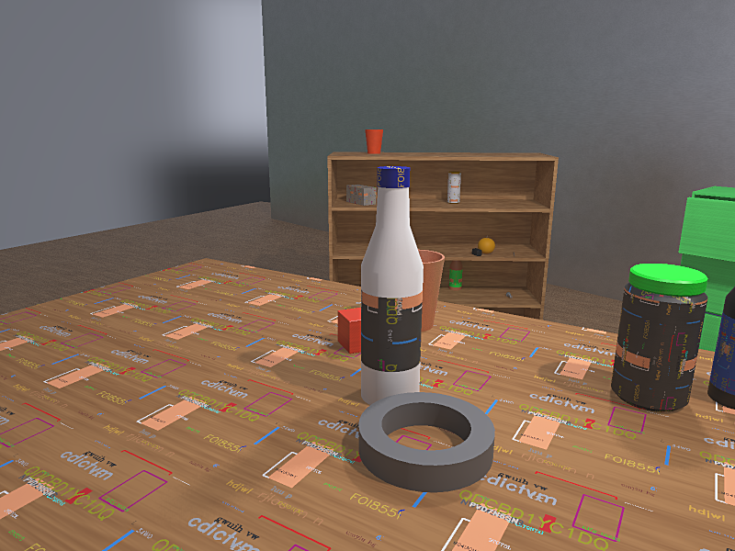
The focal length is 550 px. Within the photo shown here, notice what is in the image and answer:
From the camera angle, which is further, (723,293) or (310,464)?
(723,293)

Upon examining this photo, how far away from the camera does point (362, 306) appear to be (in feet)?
1.756

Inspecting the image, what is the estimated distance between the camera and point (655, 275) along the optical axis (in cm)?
51.6

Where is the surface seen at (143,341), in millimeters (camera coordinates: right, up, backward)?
(-285, -84, -705)

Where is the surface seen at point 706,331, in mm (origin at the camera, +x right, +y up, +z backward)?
(928, -152, -1518)

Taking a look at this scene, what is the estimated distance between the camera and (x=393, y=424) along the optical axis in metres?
0.503

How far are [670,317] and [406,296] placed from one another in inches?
9.53

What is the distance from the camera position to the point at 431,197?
250.8 cm

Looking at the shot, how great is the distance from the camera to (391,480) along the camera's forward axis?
16.97 inches

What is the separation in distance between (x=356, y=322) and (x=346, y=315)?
2.1 centimetres

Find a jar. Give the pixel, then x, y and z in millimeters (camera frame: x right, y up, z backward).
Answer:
(659, 336), at (272, -57, -515)

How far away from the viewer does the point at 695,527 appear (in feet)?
1.273

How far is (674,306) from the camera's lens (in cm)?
50.4

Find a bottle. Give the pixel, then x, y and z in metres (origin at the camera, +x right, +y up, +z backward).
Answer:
[391,295], at (0.022, -0.018, -0.511)

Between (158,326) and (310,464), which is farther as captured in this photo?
(158,326)

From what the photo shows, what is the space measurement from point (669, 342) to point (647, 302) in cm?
4.2

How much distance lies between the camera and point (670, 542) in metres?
0.375

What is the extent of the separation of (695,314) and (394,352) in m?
0.278
